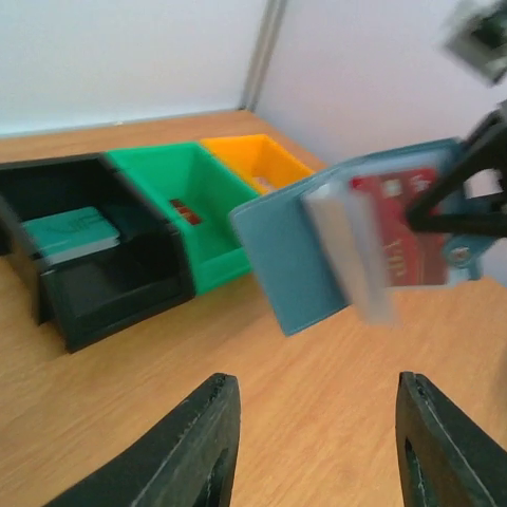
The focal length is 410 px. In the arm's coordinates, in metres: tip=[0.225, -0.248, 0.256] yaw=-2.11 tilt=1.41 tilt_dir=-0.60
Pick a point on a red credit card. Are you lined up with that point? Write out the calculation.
Red credit card: pixel (416, 263)
Going straight down, the gripper lands: below the picture
Error right in the picture ~ 0.093 m
Error up in the picture ~ 0.170 m
Picture right, in the arm's axes = (cos(yaw), sin(yaw)) = (cos(-2.11), sin(-2.11)) = (-0.513, -0.858)
Picture up, in the arm's axes = (-sin(yaw), cos(yaw)) = (0.858, -0.513)
Move = error right * picture right + error up * picture up = 0.093 * (-0.513, -0.858) + 0.170 * (0.858, -0.513) = (0.098, -0.167) m
New position = tip + move = (0.225, -0.248) + (0.098, -0.167) = (0.323, -0.415) m
Length of the move = sqrt(0.098**2 + (-0.167)**2) = 0.194 m
Lined up (within 0.02 m)? 0.194 >= 0.02, so no
